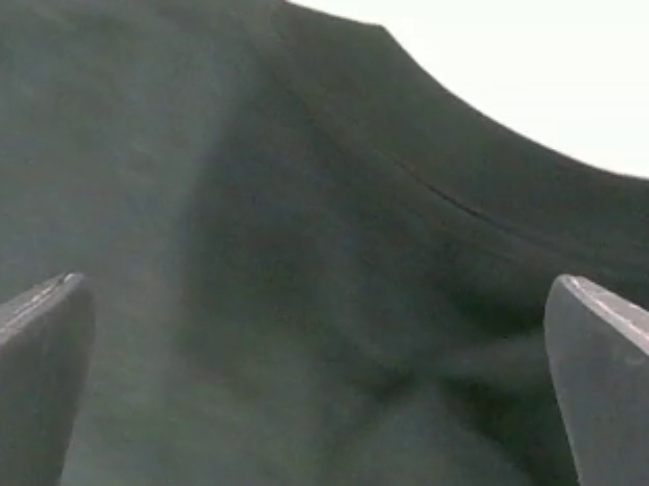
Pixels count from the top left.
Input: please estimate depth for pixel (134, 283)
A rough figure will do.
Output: Around 0.20 m.
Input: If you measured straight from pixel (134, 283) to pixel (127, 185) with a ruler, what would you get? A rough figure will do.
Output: Around 0.02 m.
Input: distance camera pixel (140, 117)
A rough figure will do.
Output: Around 0.19 m.
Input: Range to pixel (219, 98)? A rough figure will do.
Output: Around 0.19 m.
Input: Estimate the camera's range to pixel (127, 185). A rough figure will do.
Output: Around 0.19 m.
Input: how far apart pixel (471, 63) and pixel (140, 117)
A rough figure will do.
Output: Around 0.08 m.
